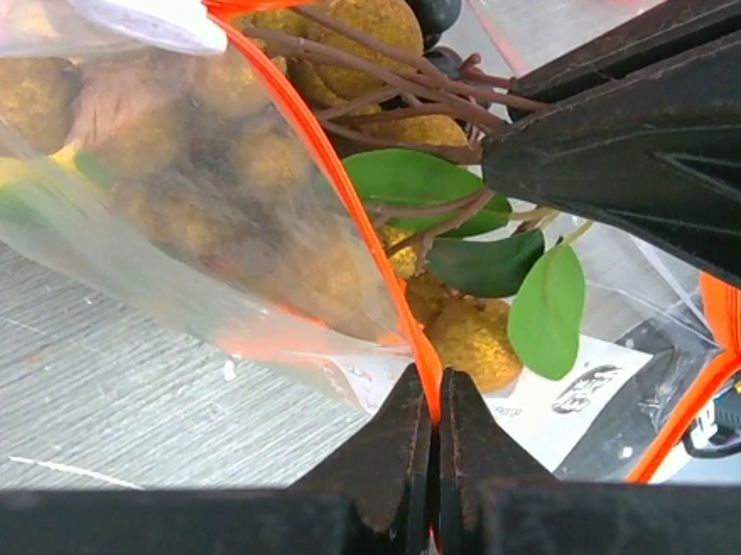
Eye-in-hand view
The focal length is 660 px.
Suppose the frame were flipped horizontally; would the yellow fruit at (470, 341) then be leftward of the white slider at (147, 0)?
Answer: Yes
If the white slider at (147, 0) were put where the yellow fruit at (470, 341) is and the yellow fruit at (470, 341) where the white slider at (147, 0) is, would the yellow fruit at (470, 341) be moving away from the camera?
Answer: No
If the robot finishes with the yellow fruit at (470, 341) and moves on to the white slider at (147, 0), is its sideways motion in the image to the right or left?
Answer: Left
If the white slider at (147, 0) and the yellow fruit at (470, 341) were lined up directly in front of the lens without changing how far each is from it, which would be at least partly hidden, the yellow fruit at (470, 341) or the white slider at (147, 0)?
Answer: The yellow fruit
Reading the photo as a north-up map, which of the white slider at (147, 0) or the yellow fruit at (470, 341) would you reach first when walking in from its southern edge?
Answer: The yellow fruit
